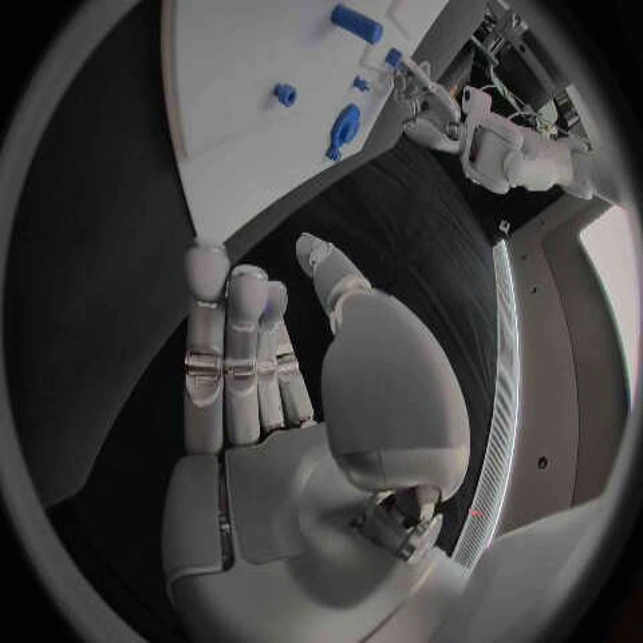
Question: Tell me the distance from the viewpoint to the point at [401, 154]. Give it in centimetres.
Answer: 142.8 centimetres

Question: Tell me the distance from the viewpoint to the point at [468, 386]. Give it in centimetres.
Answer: 101.1 centimetres

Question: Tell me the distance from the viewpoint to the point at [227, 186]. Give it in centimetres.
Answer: 14.3 centimetres

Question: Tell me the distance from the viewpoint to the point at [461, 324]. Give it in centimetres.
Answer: 111.5 centimetres

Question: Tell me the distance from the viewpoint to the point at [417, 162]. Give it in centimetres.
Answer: 153.6 centimetres

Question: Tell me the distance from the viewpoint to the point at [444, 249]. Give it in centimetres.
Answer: 124.3 centimetres

